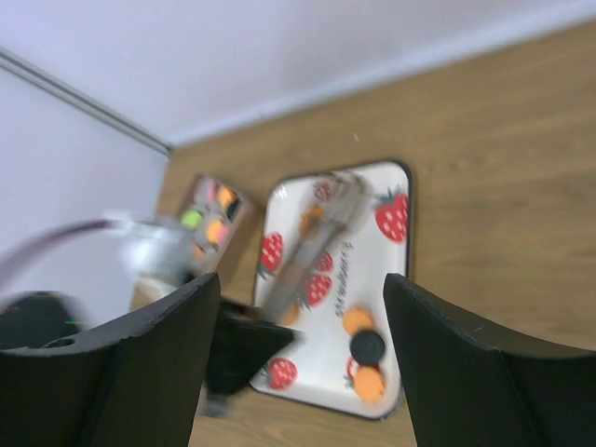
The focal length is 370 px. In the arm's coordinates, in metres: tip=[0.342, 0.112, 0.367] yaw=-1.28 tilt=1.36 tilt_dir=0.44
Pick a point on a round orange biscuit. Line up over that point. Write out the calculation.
Round orange biscuit: pixel (357, 320)
Where the gripper would land: (478, 343)
Gap right in the picture ≈ -0.139 m
Gap up in the picture ≈ 0.036 m
Picture right, in the arm's axes = (cos(yaw), sin(yaw)) = (cos(-1.28), sin(-1.28)) = (0.287, -0.958)
Picture up, in the arm's axes = (-sin(yaw), cos(yaw)) = (0.958, 0.287)
Move = gap right * picture right + gap up * picture up = -0.139 * (0.287, -0.958) + 0.036 * (0.958, 0.287) = (-0.005, 0.143) m
Goal = tip + move = (0.342, 0.112) + (-0.005, 0.143) = (0.337, 0.255) m
Length of the move = sqrt((-0.005)^2 + 0.143^2) = 0.143 m
Lined up before the move (within 0.02 m)? 0.143 >= 0.02, so no
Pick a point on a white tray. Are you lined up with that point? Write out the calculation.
White tray: pixel (309, 372)
Where the gripper would land: (478, 343)
Gap right in the picture ≈ -0.230 m
Gap up in the picture ≈ -0.025 m
Picture right, in the arm's axes = (cos(yaw), sin(yaw)) = (cos(-1.28), sin(-1.28)) = (0.287, -0.958)
Picture up, in the arm's axes = (-sin(yaw), cos(yaw)) = (0.958, 0.287)
Move = gap right * picture right + gap up * picture up = -0.230 * (0.287, -0.958) + (-0.025) * (0.958, 0.287) = (-0.090, 0.213) m
Goal = tip + move = (0.342, 0.112) + (-0.090, 0.213) = (0.252, 0.325) m
Length of the move = sqrt((-0.090)^2 + 0.213^2) = 0.231 m
Lined up (within 0.02 m)? 0.231 >= 0.02, so no
